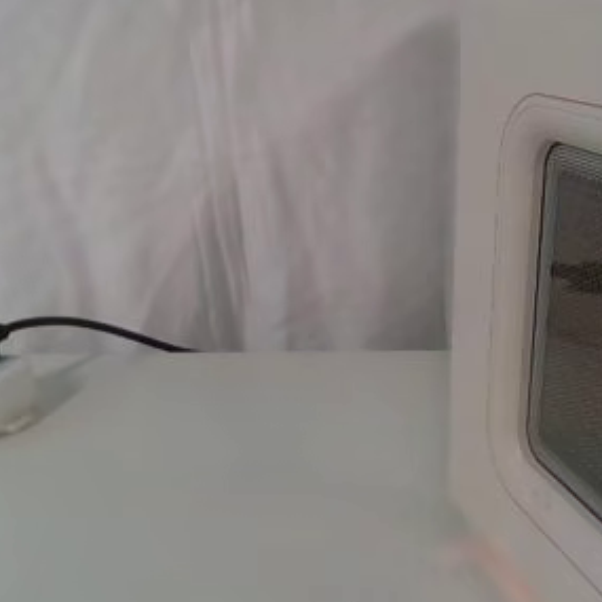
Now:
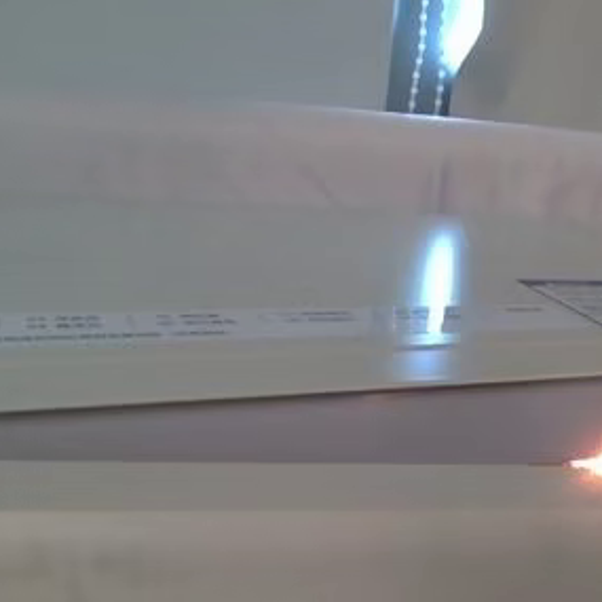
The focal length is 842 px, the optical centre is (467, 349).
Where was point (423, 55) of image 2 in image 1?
out of view
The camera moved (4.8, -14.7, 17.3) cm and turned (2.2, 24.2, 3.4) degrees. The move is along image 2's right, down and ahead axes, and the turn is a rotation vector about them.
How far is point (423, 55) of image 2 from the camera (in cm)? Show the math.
Match in image 1: out of view, so can't triangulate
Estimated depth ≈ 76.8 cm
